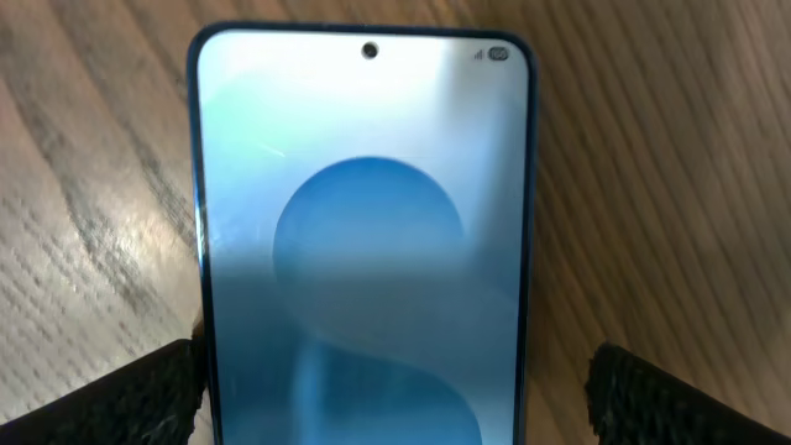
Operator: My fingers need to get to the phone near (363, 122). Left or right, up or down, forward or back, by how much each (cm)? Format: JSON Use signs: + is right and down and forward.
Robot: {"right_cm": -0.7, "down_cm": -5.3, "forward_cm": 1.8}
